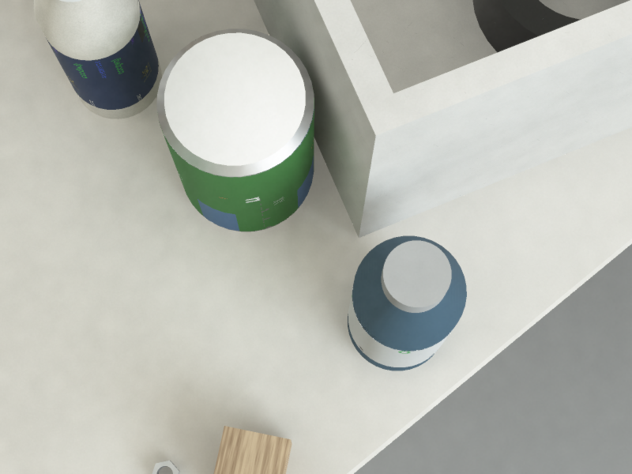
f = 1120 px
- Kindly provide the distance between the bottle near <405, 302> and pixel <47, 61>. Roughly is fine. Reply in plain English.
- Roughly 28 cm in a straight line.
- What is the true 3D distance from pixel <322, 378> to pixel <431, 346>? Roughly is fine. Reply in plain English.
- 9 cm
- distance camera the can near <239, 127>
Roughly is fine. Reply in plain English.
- About 52 cm.
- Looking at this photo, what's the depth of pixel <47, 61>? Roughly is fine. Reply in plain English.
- It's 64 cm away.
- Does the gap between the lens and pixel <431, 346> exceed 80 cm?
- No.
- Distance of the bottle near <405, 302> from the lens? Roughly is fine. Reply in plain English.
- I'd estimate 49 cm.
